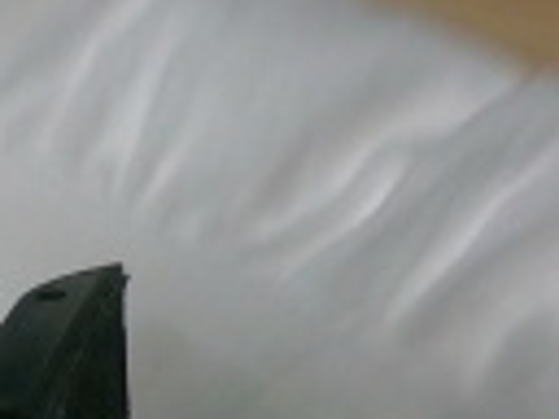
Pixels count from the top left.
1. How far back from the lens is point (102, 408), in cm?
8.8 cm
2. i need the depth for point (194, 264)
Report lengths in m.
0.230 m
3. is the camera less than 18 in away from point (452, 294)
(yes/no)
yes
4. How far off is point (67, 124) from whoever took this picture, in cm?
26.6 cm
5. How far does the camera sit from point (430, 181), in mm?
247 mm
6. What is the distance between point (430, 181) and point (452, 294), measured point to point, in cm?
3.7 cm
